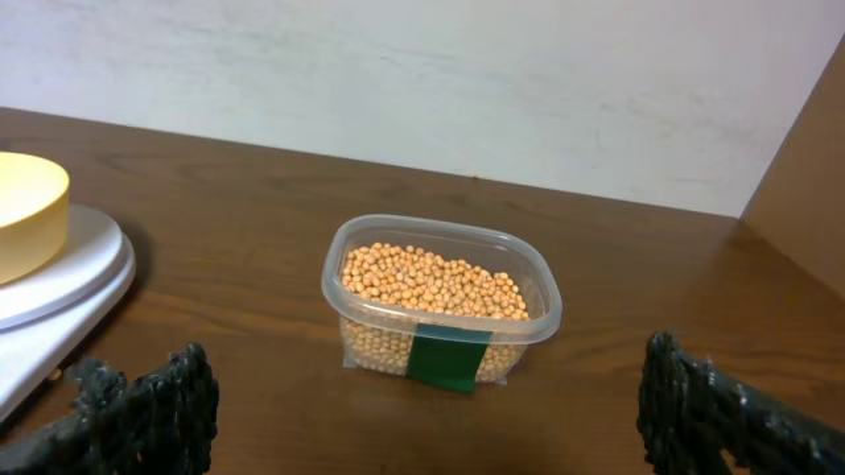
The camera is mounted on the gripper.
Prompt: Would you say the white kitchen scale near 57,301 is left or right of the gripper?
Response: Left, no doubt.

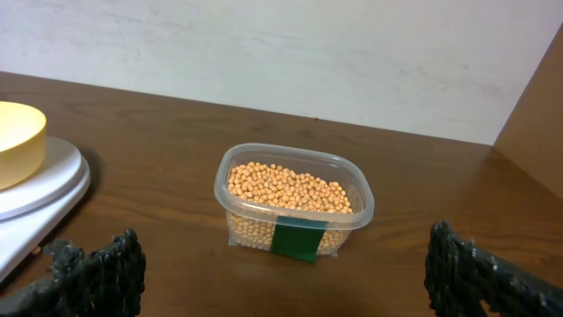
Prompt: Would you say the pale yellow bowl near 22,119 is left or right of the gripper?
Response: Left, no doubt.

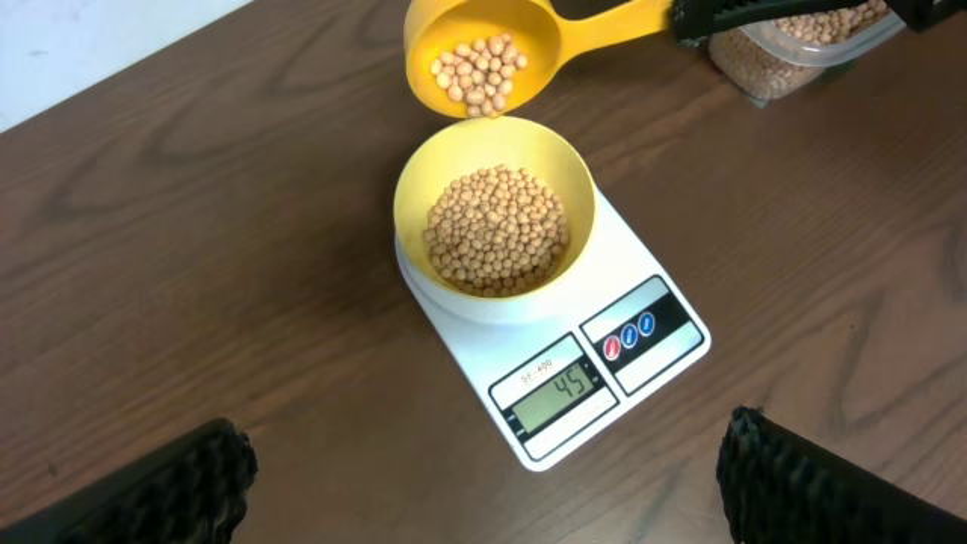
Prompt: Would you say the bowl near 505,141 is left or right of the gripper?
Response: Right, no doubt.

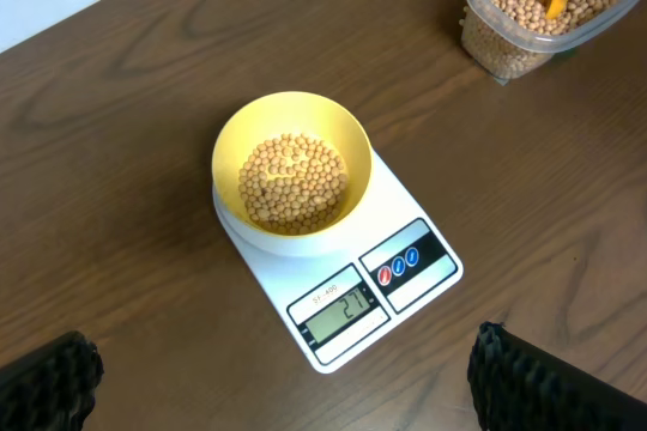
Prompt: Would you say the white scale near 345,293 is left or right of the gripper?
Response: Right, no doubt.

